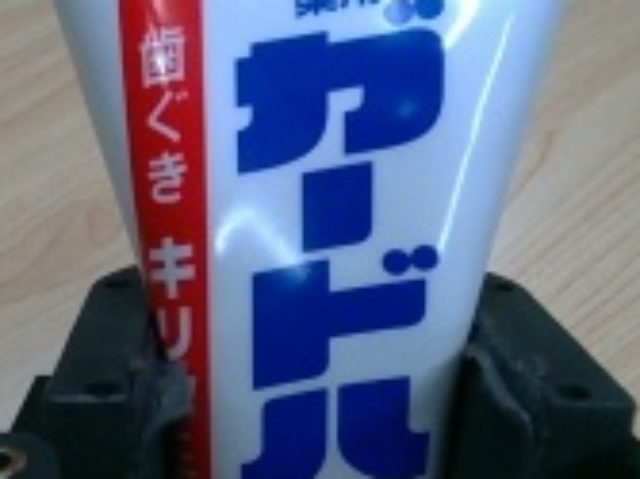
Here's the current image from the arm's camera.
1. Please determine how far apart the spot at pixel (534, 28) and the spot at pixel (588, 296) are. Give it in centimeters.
19.7 centimeters
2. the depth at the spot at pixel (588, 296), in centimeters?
26.2 centimeters
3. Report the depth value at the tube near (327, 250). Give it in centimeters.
8.0 centimeters
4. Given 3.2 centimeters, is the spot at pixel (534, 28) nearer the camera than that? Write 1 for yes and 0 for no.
0
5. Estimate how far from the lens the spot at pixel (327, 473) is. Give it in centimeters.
8.6 centimeters
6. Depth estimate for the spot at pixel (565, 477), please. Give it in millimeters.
76 millimeters
